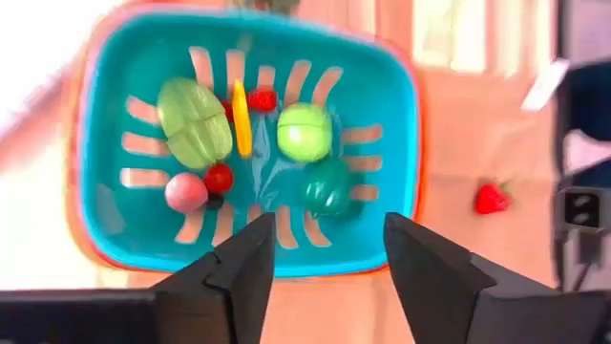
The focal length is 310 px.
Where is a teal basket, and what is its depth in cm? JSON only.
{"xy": [132, 224], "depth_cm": 21.1}
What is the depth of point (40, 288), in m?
0.248
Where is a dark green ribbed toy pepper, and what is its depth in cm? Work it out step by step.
Position in the image: (329, 180)
Edges: (328, 158), (328, 215)
Span in the image = 215 − 158 = 57 px
Real span ≈ 5.2 cm
Depth = focal length × real span / span in the image = 310 × 5.2 / 57 = 28.3 cm
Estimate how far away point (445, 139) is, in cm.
32.7
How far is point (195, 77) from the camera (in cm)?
25.4
